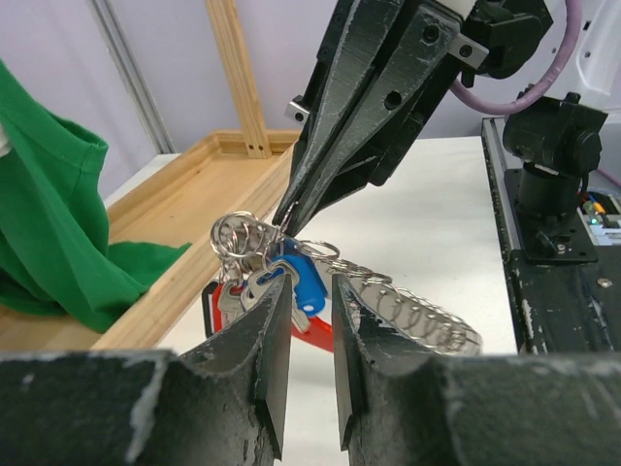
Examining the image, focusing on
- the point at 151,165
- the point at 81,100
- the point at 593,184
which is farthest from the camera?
the point at 151,165

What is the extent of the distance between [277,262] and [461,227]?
370 millimetres

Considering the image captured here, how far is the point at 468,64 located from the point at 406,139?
0.158ft

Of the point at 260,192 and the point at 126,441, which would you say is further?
the point at 260,192

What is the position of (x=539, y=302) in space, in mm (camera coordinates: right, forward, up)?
(220, 372, -69)

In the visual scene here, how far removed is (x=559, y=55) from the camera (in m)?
0.220

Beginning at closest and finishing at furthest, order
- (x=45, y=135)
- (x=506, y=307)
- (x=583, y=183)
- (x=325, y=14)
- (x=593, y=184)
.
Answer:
(x=45, y=135) → (x=506, y=307) → (x=583, y=183) → (x=593, y=184) → (x=325, y=14)

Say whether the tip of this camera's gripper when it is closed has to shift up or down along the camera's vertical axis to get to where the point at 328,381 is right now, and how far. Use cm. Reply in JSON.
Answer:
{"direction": "down", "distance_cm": 11.7}

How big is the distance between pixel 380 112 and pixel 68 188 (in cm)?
28.2

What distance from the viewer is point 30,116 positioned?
279 millimetres

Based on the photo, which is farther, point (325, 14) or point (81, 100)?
point (81, 100)

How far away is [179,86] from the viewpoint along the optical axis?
0.831m

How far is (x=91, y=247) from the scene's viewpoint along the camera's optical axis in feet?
1.124

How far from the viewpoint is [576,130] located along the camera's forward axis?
0.374m

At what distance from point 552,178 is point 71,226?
48.6 cm

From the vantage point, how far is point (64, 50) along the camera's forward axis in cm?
68.6

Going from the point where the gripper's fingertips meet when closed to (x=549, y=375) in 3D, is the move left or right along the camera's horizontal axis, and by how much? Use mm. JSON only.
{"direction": "right", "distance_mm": 23}

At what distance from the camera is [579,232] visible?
426 mm

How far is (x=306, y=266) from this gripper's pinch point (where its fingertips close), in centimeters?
3.0

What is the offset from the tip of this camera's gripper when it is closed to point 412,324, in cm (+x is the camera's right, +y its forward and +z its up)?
(5.0, 3.6, -2.6)

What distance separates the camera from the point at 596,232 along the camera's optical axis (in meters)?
0.433

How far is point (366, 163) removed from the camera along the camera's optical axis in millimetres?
220

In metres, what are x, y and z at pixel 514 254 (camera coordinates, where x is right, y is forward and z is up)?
(0.226, 0.428, -0.026)

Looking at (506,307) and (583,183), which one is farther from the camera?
(583,183)

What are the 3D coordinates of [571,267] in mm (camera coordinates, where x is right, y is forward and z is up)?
(270, 396, -37)

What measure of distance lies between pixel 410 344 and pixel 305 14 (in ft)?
2.353

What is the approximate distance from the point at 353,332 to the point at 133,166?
0.880m
